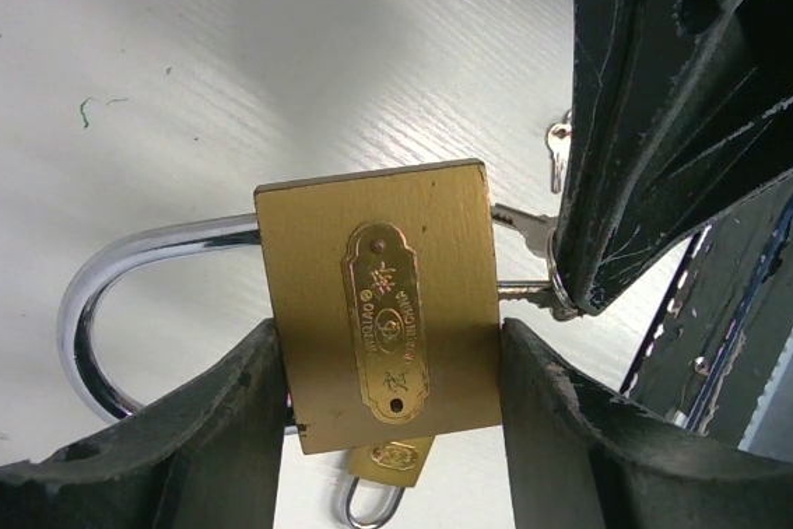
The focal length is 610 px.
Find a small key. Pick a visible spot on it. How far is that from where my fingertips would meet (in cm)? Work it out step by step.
Where the fingertips would meet: at (395, 328), depth ≈ 14.9 cm
Small key: at (553, 142), depth ≈ 30.2 cm
Ahead = object depth − fingertip depth = 30.2 − 14.9 = 15.3 cm
Right of the fingertips ≈ 7.6 cm
Down from the fingertips ≈ -7.4 cm
Total distance = √(ahead² + right² + down²) = √(15.3² + 7.6² + (-7.4)²) = 18.6 cm
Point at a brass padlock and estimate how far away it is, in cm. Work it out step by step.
Pixel: (379, 263)
Edge pixels: (275, 321), (495, 291)
Span in the image = √((495 − 275)² + (321 − 291)²) = 222 px
True span ≈ 4.9 cm
Depth = focal length × true span ÷ span in the image = 610 × 4.9 ÷ 222 = 13.5 cm
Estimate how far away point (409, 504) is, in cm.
30.5
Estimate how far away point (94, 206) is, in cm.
22.4
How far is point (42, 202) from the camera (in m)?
0.22
